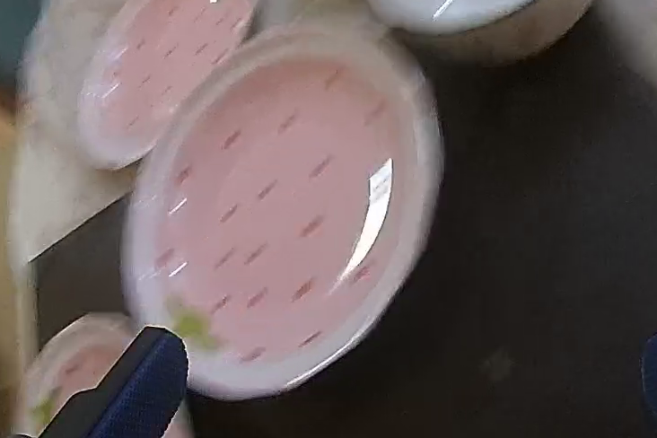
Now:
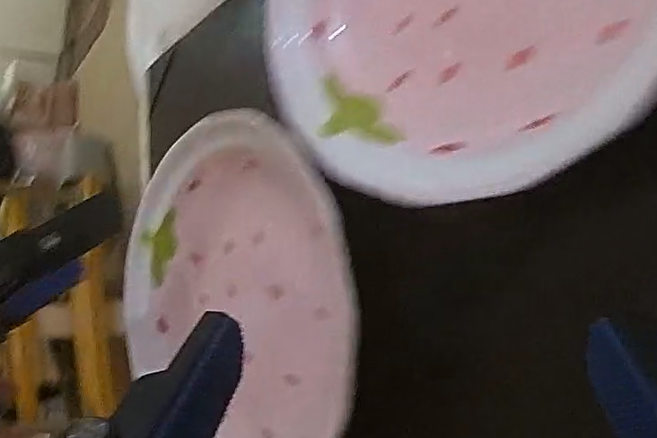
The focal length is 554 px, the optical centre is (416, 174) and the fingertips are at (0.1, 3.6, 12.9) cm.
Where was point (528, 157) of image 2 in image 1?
[300, 364]
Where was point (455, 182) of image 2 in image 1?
[255, 382]
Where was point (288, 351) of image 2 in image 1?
out of view
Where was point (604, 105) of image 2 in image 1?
[351, 325]
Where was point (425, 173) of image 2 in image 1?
[236, 375]
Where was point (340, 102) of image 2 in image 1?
[179, 317]
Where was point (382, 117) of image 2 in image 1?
[208, 330]
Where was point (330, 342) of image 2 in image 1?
out of view
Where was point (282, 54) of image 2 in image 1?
[137, 274]
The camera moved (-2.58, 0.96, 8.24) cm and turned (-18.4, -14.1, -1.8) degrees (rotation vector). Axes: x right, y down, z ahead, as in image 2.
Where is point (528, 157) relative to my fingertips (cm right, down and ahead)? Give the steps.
In image 1: (300, 364)
Lens distortion: too large to triangulate
Depth ≈ 16.2 cm
Right of the camera = (x - centre x) * depth / focal length = (528 - 416) * 16.2 / 554 = 3.3 cm
Down from the camera = (y - centre y) * depth / focal length = (157 - 174) * 16.2 / 554 = -0.5 cm
From the fingertips = (right, down, depth) - fingertips = (3.3, -0.5, 16.2) - (0.1, 3.6, 12.9) = (3.2, -4.1, 3.3) cm
Between the fingers? no
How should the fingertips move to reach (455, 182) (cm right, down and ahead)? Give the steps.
In image 1: (255, 382)
Lens distortion: too large to triangulate
Depth ≈ 17.3 cm
Right of the camera = (x - centre x) * depth / focal length = (455 - 416) * 17.3 / 554 = 1.2 cm
Down from the camera = (y - centre y) * depth / focal length = (182 - 174) * 17.3 / 554 = 0.2 cm
From the fingertips = (right, down, depth) - fingertips = (1.2, 0.2, 17.3) - (0.1, 3.6, 12.9) = (1.1, -3.4, 4.4) cm
Between the fingers? no
